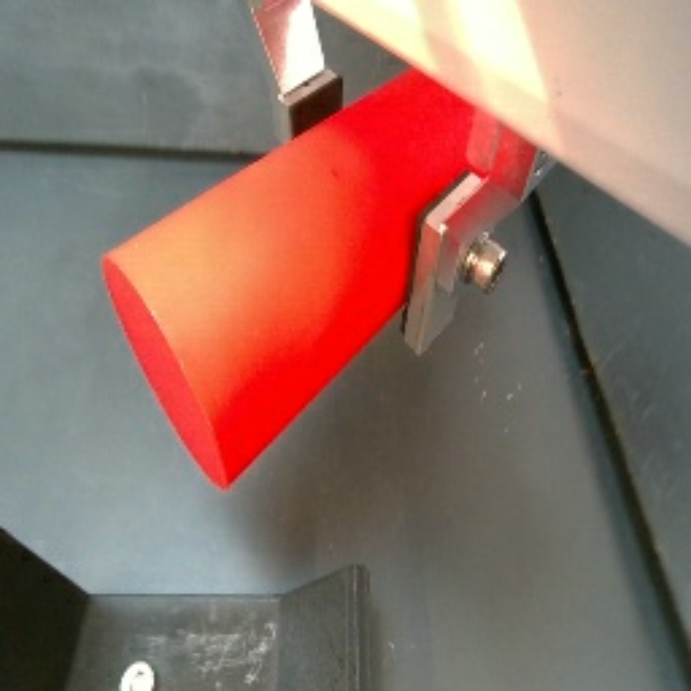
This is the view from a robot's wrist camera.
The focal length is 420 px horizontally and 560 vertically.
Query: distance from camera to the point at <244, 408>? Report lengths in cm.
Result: 9.8
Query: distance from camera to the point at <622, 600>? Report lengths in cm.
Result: 16.6
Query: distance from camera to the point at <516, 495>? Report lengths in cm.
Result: 18.5
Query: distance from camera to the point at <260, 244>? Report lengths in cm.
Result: 10.2
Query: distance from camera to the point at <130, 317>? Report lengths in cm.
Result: 10.8
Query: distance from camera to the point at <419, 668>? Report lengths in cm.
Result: 15.3
